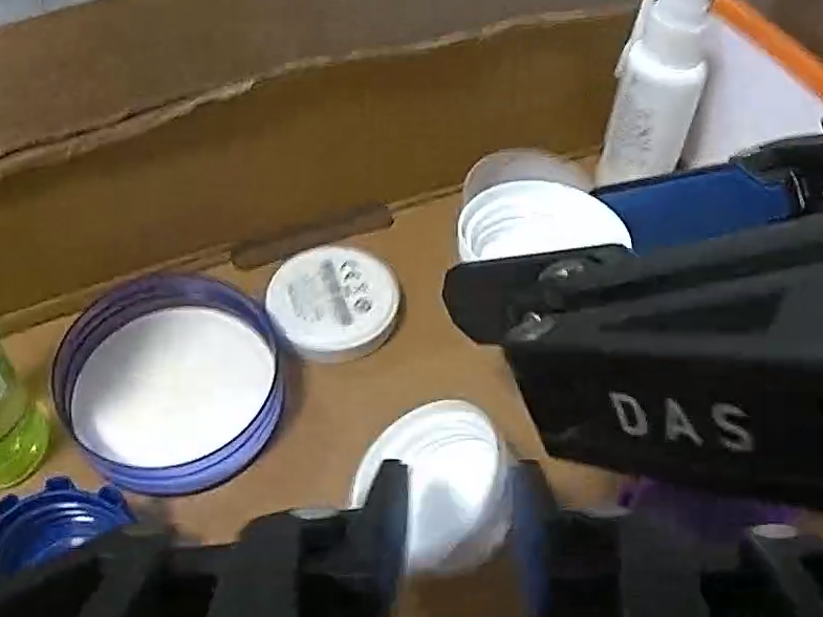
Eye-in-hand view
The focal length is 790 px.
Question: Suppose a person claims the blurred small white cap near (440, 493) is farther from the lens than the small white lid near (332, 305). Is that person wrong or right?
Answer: wrong

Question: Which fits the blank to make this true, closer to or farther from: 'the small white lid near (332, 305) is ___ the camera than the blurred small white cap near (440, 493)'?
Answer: farther from

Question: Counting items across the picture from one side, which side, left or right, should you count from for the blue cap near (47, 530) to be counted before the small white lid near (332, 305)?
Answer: left

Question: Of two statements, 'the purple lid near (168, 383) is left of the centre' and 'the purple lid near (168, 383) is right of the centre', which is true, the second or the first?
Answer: the first

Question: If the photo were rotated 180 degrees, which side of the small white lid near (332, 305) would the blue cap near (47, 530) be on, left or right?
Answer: right

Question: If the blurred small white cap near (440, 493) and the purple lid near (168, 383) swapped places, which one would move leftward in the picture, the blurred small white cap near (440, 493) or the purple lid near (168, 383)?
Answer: the blurred small white cap

